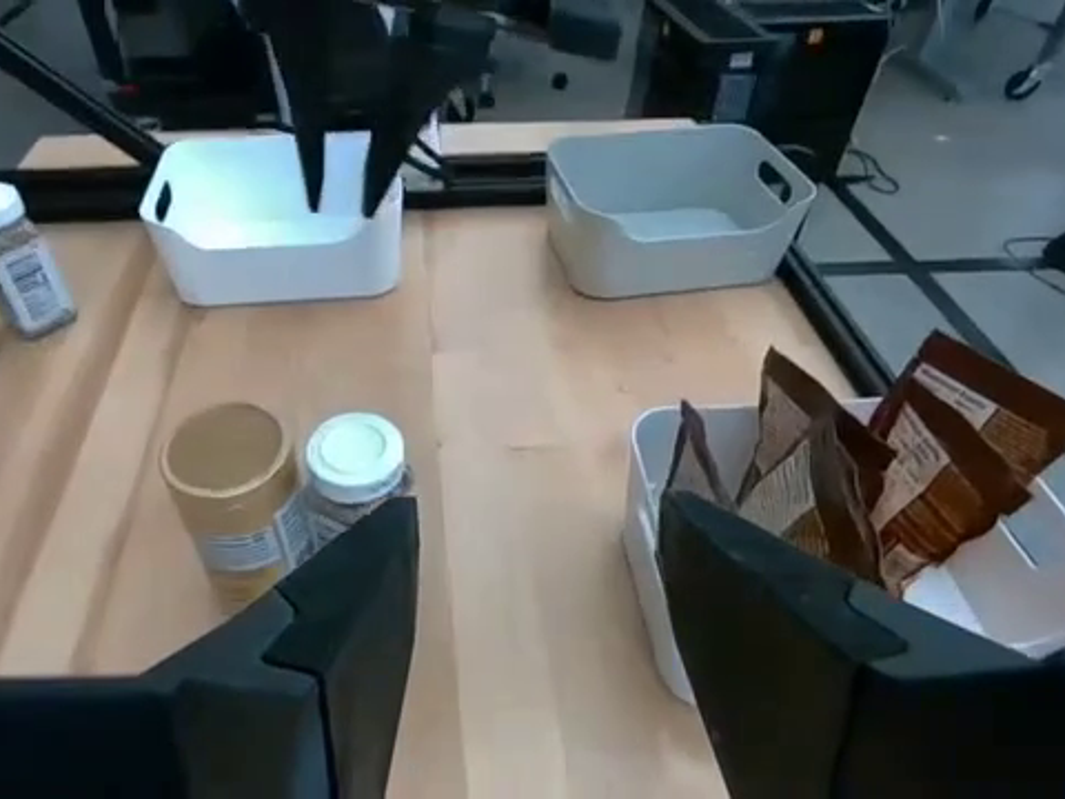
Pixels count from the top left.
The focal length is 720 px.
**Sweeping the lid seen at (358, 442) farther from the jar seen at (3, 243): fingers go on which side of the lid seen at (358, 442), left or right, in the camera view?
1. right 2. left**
2

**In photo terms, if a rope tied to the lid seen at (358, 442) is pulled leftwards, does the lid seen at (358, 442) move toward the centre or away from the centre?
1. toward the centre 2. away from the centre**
2

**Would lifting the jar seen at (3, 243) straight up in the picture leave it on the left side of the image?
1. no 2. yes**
2

